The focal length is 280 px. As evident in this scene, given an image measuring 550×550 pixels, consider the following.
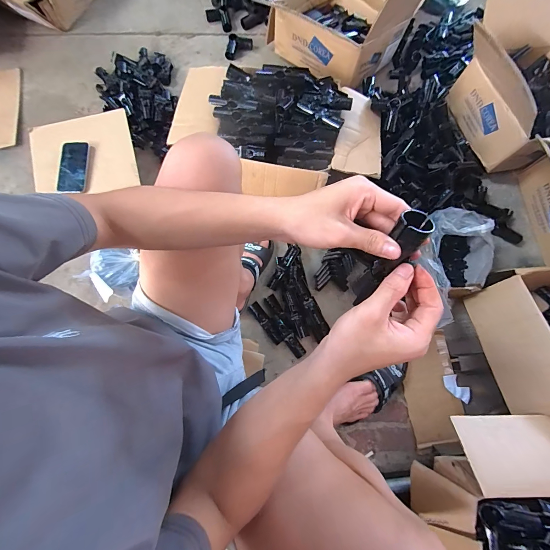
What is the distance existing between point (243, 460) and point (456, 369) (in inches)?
26.85

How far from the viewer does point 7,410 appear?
0.649 ft

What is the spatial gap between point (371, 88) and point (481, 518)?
109.5 centimetres

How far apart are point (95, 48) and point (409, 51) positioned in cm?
110.0

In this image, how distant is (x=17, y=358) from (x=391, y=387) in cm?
75.9

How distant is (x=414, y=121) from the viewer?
819 mm

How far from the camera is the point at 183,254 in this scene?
0.431m

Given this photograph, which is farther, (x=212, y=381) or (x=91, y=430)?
(x=212, y=381)

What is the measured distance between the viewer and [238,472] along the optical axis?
0.998 ft

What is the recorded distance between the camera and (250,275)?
697 millimetres

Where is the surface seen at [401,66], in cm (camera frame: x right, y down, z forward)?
(43.5, -71.8, 97.2)

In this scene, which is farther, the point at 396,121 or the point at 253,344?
the point at 396,121

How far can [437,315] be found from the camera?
26.6cm

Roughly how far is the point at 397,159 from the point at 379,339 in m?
0.695

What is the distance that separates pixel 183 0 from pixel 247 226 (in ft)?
3.992

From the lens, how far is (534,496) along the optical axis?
0.500m

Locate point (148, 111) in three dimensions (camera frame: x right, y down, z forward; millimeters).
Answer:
(-388, -502, 867)

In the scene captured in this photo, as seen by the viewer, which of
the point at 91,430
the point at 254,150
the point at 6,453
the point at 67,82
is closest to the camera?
the point at 6,453

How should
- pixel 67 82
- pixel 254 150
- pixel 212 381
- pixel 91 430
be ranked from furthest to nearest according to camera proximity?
pixel 67 82, pixel 254 150, pixel 212 381, pixel 91 430

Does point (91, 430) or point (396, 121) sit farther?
point (396, 121)

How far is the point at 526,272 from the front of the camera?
2.293ft

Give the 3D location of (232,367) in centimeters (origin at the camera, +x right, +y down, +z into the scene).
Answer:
(-7.6, 16.4, 50.0)

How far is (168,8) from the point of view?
1.016 m
